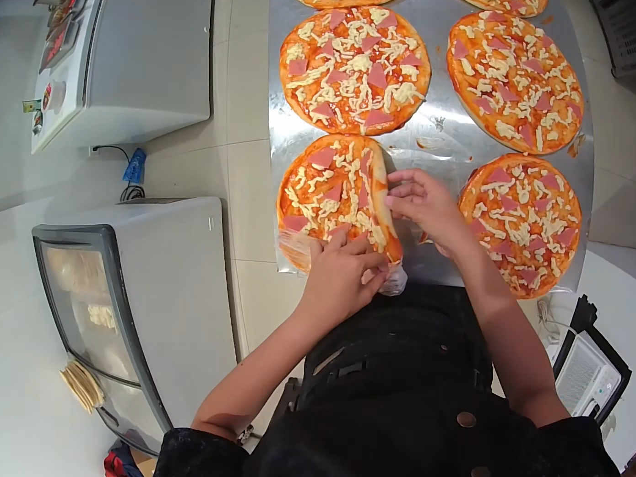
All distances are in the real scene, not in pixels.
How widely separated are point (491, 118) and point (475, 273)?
25.2 cm

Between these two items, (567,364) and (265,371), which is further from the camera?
(567,364)

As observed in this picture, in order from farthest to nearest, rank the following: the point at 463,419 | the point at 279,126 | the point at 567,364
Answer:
1. the point at 567,364
2. the point at 279,126
3. the point at 463,419

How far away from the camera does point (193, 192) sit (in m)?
1.467

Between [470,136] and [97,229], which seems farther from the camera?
[97,229]

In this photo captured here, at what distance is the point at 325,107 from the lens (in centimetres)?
41.6

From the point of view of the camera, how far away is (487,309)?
26.9 centimetres

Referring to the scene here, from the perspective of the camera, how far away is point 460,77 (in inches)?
13.30

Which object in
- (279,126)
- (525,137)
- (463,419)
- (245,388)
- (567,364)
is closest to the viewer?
(463,419)

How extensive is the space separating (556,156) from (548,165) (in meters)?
0.026

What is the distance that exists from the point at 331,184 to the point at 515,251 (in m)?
0.326

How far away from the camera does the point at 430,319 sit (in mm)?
379

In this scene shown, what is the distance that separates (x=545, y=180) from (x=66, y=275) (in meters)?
1.517

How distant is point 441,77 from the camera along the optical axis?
0.366 meters

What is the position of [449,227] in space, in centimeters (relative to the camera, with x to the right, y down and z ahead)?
(14.4, -1.4, 28.5)

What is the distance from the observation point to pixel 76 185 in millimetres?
1238

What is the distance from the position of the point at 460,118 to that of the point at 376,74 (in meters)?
0.147

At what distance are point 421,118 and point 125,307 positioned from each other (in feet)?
3.259

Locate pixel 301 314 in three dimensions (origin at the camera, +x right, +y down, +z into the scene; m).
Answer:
(-0.019, 0.086, 0.311)

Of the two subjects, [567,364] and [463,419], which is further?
[567,364]

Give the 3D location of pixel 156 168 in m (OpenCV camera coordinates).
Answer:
(-0.989, -0.458, 1.495)

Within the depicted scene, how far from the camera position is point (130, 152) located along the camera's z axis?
57.85 inches

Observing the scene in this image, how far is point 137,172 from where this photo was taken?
4.917 feet
